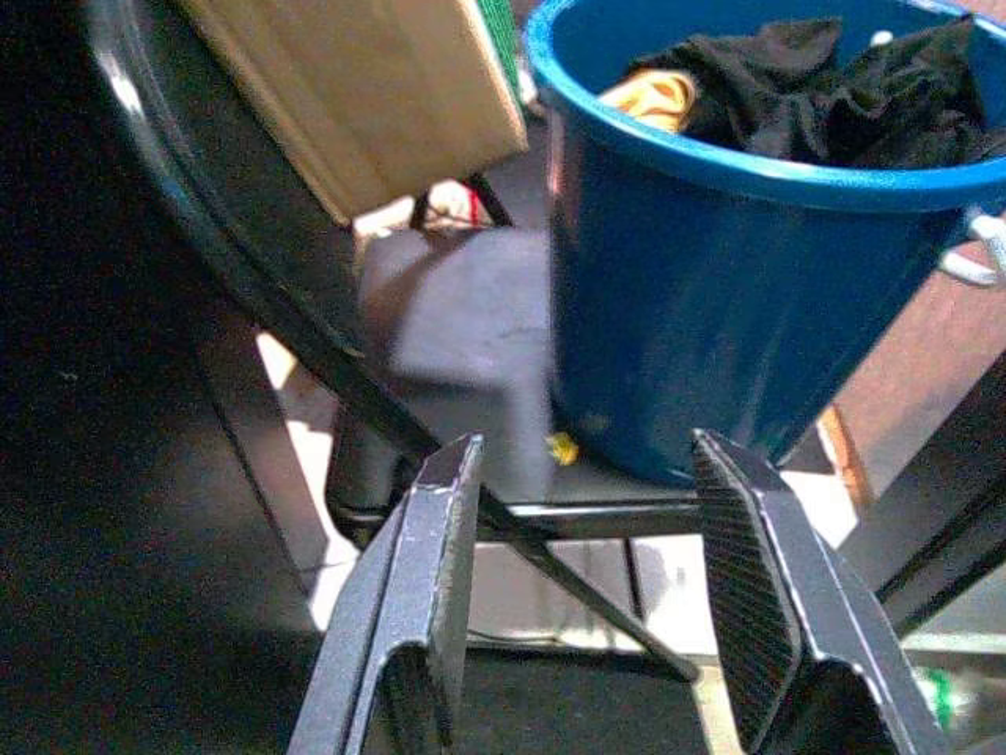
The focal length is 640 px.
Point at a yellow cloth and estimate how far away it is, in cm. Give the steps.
Pixel: (657, 98)
Endpoints: (625, 81), (690, 108)
Size in the image = √((690 - 625)² + (108 - 81)²) = 70 px
Physical size ≈ 5.4 cm
Distance = focal length × physical size / size in the image = 640 × 5.4 / 70 = 49.4 cm
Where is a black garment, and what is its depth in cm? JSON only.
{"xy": [777, 98], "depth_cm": 42.6}
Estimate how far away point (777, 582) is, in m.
0.073
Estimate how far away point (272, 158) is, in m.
0.377
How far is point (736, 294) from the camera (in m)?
0.375
